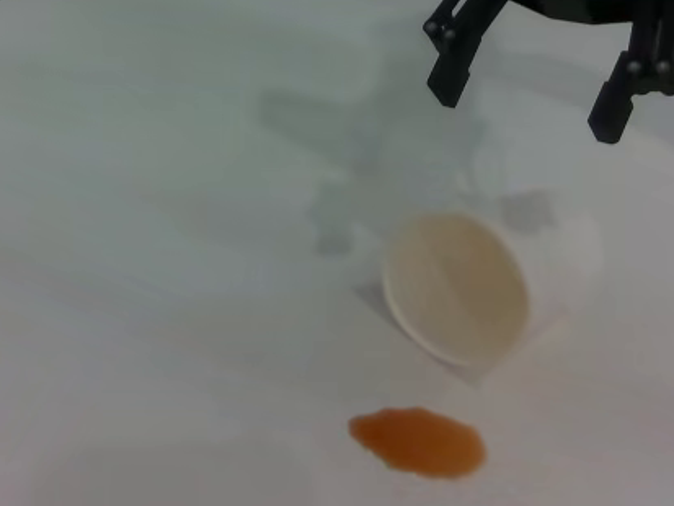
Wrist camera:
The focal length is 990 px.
If the robot collected items in top-down order as shown in the photo, which of the cup or the stain would be collected earlier? -> the cup
Printing this photo line by line beginning at the top, would the stain start printing earlier than the cup? -> no
